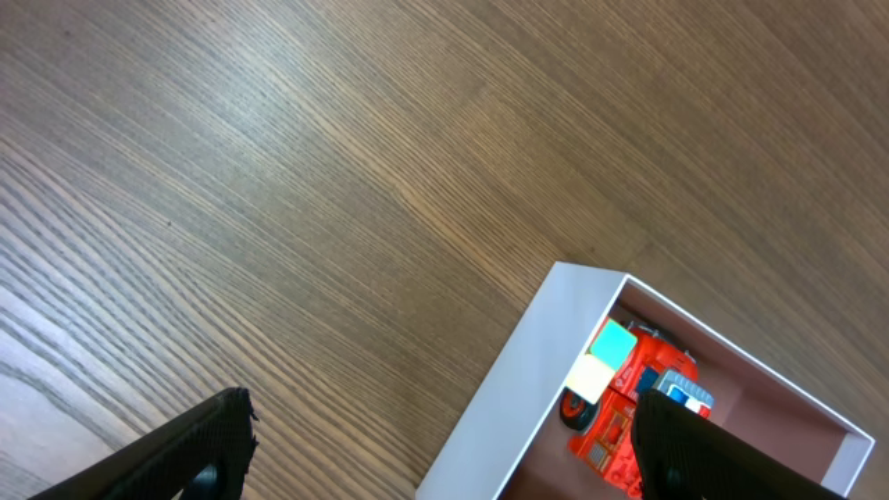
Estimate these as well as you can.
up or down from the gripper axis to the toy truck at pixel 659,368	down
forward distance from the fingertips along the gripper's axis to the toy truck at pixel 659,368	0.16 m
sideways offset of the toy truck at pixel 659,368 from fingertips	right 0.14 m
